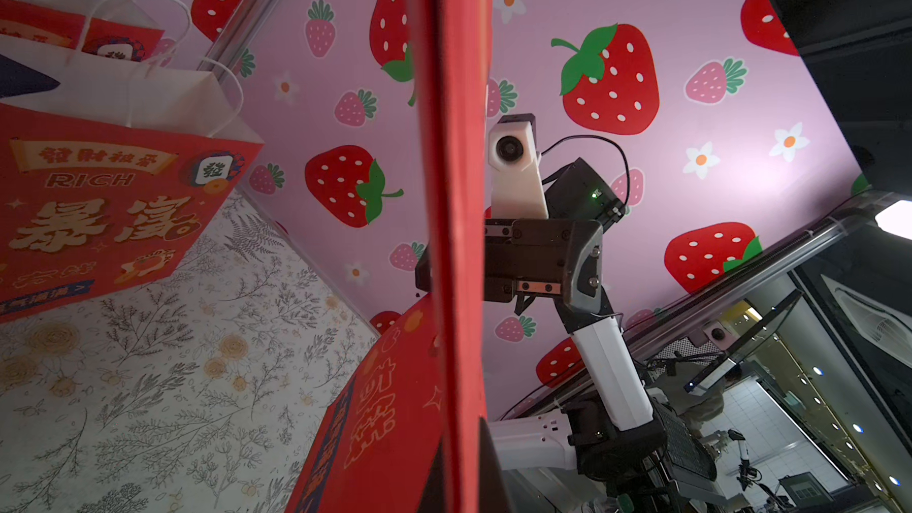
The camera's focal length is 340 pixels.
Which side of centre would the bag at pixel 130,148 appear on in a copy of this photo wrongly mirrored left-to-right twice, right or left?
left
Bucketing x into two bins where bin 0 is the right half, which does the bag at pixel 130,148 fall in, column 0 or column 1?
column 1
